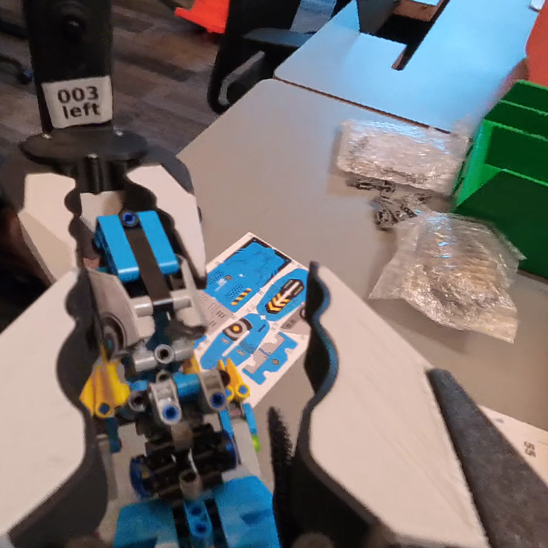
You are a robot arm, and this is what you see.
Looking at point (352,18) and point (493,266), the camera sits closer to point (493,266).
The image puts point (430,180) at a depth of 57.8 centimetres.
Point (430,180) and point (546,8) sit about 48.5 centimetres from each other.
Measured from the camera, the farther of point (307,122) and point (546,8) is point (546,8).
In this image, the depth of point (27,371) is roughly 8.0 centimetres.
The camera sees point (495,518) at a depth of 6.6 centimetres.
